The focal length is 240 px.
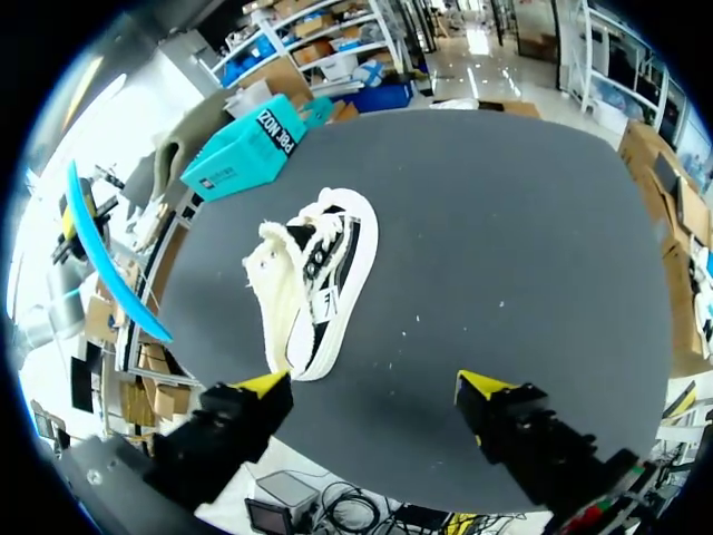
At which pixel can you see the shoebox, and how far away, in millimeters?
(251, 138), 391 millimeters

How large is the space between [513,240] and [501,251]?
0.080ft

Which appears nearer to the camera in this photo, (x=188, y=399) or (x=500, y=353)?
(x=500, y=353)

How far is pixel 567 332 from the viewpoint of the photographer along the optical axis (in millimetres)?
193

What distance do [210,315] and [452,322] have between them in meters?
0.45

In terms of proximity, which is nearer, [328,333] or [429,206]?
[328,333]

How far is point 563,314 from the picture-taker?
202 millimetres

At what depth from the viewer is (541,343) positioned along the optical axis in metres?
0.20

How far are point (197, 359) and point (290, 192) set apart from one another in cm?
40.1

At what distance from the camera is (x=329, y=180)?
16.28 inches

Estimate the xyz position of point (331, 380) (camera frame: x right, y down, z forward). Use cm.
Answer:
(-4.9, 11.6, 26.6)

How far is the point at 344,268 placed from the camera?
0.30 m

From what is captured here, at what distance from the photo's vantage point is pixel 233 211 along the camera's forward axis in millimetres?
512

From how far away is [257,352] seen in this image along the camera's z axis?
317 millimetres

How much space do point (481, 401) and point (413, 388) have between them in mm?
172

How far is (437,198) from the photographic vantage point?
316mm

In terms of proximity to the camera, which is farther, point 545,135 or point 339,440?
point 545,135

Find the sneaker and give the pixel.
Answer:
(311, 284)

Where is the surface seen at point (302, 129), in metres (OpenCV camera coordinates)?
(-0.195, -0.437, 0.533)
